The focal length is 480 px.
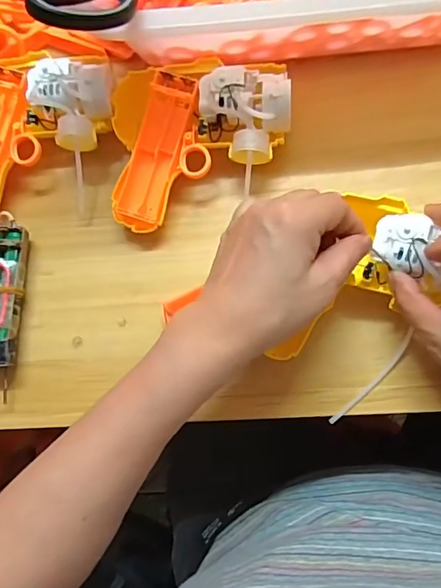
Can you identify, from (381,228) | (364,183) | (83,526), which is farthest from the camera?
(364,183)

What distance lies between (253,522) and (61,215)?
298 mm

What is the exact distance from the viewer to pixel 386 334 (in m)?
0.347

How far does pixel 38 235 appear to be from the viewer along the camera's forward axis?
40.0cm

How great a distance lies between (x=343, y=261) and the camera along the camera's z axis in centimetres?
28.5

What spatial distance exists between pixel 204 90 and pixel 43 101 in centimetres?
12.6

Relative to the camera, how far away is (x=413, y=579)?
0.812 ft

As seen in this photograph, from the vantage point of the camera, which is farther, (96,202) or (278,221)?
(96,202)

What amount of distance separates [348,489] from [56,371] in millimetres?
254

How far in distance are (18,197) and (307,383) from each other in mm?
279

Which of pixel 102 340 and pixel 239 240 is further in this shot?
pixel 102 340

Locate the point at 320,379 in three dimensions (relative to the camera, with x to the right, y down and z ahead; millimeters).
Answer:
(75, 65, 352)

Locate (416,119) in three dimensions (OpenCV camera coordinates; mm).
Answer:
(161, -142, 401)

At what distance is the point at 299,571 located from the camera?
254mm

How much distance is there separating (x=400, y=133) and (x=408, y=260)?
143mm

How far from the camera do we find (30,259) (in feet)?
1.297

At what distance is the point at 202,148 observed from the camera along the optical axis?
0.366 meters

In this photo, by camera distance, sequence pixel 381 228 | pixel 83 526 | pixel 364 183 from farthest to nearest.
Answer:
pixel 364 183 > pixel 381 228 > pixel 83 526

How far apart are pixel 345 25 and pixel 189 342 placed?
0.820ft

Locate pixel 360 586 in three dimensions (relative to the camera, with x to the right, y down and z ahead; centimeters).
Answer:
(7.3, 15.3, 23.5)

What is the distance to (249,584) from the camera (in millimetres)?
242

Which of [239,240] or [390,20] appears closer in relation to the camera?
[239,240]

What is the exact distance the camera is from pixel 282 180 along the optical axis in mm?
383
